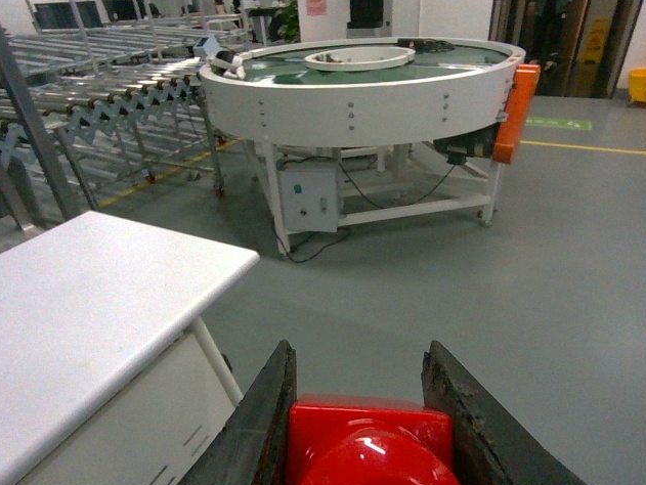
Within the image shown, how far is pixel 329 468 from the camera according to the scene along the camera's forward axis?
6.2 centimetres

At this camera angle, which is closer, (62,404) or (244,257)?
(62,404)

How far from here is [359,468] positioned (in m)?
0.063

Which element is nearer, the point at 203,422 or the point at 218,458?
the point at 218,458

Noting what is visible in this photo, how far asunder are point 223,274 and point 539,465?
649 mm

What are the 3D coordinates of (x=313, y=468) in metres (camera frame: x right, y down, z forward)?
(-0.002, 0.036, 0.064)

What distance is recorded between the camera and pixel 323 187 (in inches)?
70.34

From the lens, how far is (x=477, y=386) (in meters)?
0.077

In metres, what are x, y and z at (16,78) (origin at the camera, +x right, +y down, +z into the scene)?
(-0.766, -0.412, 1.043)

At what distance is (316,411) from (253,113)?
5.669 ft

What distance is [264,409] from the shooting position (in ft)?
0.238

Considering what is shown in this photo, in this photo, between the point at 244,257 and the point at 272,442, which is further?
the point at 244,257

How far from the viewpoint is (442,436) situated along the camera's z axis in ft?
0.243

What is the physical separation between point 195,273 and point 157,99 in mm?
1781

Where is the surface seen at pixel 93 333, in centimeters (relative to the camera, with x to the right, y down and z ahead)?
(-32.9, 13.0, 58.5)

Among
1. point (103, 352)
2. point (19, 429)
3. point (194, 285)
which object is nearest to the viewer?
point (19, 429)

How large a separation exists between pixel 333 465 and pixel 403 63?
226.4 cm

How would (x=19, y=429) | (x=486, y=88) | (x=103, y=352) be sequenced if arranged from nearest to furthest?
1. (x=19, y=429)
2. (x=103, y=352)
3. (x=486, y=88)

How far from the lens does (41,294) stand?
26.80 inches

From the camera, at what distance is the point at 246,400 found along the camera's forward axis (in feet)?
0.243

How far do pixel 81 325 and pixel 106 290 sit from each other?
0.085 metres

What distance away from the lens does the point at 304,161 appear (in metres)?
1.817
